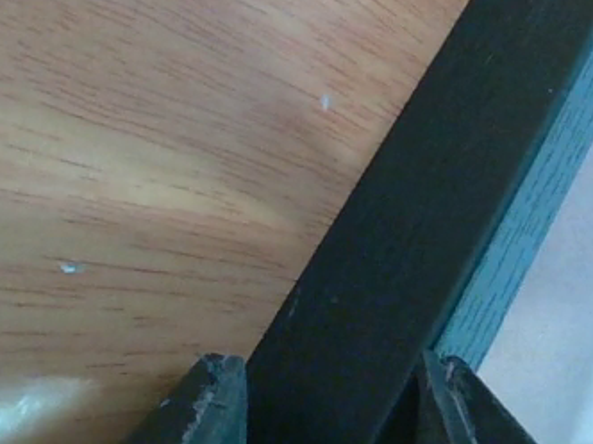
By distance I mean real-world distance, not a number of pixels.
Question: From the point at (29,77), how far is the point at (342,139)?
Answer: 5.0 cm.

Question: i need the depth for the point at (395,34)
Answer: 10.8 cm.

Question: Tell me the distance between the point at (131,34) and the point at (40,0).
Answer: 1.1 cm.

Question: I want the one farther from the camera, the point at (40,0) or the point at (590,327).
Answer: The point at (590,327).

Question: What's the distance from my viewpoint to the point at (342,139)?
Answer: 10.6 cm.

